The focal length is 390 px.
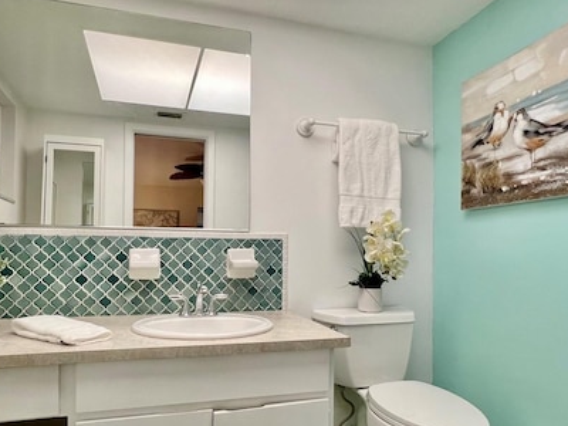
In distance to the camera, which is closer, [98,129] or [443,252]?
[98,129]

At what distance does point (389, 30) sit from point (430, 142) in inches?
23.1

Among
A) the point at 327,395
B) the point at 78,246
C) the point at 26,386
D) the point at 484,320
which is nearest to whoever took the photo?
the point at 26,386

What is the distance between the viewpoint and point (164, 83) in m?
1.68

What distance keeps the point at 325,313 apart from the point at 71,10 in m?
1.64

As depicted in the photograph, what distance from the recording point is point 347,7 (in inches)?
72.0

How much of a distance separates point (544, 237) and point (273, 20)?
1471mm

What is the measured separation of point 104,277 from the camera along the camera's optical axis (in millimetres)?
1502

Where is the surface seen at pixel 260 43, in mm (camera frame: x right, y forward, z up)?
(-121, 1854, 768)

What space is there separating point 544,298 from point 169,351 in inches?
54.8

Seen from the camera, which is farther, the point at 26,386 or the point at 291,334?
the point at 291,334

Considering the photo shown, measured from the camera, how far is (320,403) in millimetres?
1204

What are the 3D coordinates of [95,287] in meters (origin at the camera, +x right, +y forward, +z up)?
(-0.77, 1.48, -0.31)

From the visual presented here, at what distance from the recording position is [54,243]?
146 cm

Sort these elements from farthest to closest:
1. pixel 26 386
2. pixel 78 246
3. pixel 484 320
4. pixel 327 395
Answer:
pixel 484 320
pixel 78 246
pixel 327 395
pixel 26 386

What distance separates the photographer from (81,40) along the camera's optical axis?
1.58 meters

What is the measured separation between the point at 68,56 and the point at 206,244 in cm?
95

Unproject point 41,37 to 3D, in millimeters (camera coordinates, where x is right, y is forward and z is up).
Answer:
(-978, 1545, 695)

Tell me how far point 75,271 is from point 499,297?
177cm

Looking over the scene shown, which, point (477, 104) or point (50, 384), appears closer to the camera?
point (50, 384)

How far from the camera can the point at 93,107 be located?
61.5 inches

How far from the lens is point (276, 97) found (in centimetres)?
186

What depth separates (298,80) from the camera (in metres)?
1.91
